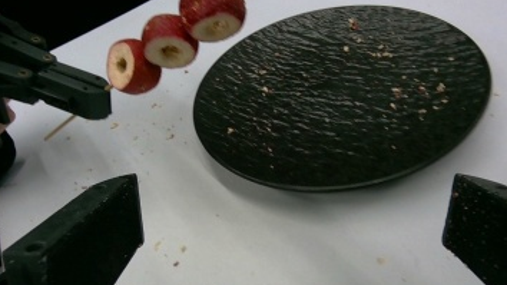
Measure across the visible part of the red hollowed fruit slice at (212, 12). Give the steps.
Actual size ≈ 3.1 cm
Edge pixels: (179, 12), (245, 12)
Size in pixels = 245 - 179 = 66 px
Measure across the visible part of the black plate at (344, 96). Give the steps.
Actual size ≈ 19.8 cm
Edge pixels: (195, 127), (488, 68)
Size in pixels = √((488 - 195)² + (127 - 68)²) = 299 px
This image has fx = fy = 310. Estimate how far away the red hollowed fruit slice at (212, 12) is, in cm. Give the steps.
Distance = focal length · actual size / size in pixels = 310 · 3.1 / 66 = 14.6 cm
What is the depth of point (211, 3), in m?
0.136
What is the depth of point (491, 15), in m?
0.267
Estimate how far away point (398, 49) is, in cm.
24.6
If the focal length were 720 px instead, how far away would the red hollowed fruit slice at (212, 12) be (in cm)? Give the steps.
Distance = focal length · actual size / size in pixels = 720 · 3.1 / 66 = 33.8 cm
